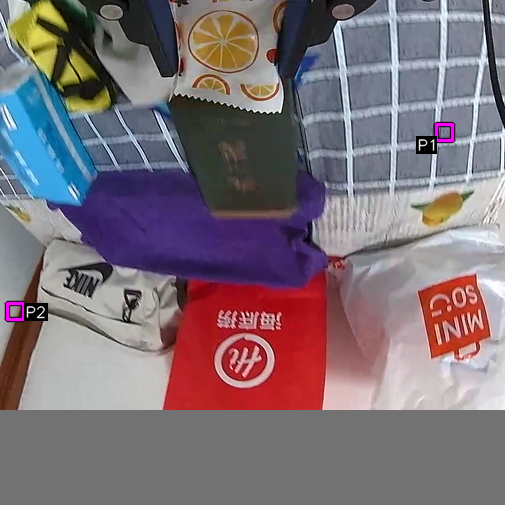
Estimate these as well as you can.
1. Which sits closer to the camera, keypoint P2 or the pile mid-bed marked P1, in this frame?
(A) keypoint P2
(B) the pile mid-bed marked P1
B
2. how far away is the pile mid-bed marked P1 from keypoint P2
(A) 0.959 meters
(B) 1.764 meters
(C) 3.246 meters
A
